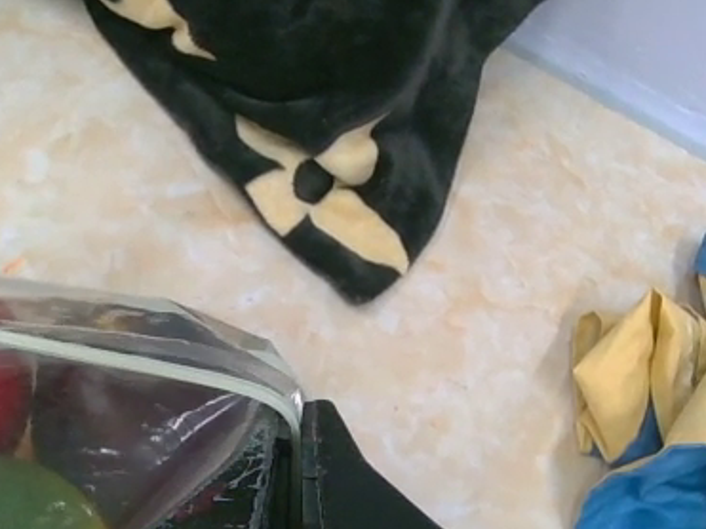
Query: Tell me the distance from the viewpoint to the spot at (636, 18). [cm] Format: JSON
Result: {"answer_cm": 55.7}
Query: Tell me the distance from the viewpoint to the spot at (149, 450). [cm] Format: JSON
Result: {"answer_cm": 18.1}
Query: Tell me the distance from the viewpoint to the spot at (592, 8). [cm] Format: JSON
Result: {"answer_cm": 56.6}
